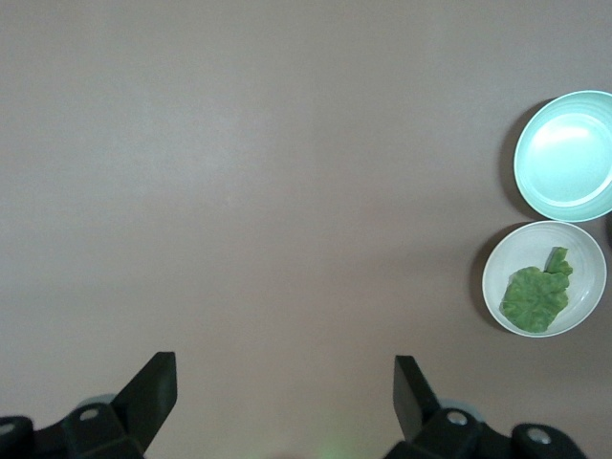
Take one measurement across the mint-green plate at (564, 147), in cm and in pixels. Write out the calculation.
True span ≈ 19.0 cm
Opposite edges: (563, 96), (563, 220)
Apparent span = 220 - 96 = 124 px
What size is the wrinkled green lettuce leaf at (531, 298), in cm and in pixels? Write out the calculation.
True span ≈ 13.4 cm
Opposite edges: (512, 323), (564, 259)
Apparent span = sqrt((564 - 512)^2 + (323 - 259)^2) = 82 px
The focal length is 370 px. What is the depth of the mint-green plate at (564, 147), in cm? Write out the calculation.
Depth = focal length * true span / apparent span = 370 * 19.0 / 124 = 56.7 cm
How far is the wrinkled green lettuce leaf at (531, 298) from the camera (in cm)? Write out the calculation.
Depth = focal length * true span / apparent span = 370 * 13.4 / 82 = 60.5 cm
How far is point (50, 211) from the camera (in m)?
0.63
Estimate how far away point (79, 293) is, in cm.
65.2
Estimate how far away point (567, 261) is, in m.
0.61
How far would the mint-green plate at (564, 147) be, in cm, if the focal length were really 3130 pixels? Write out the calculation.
Depth = focal length * true span / apparent span = 3130 * 19.0 / 124 = 479.6 cm
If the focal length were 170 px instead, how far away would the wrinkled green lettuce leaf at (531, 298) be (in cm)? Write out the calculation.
Depth = focal length * true span / apparent span = 170 * 13.4 / 82 = 27.8 cm
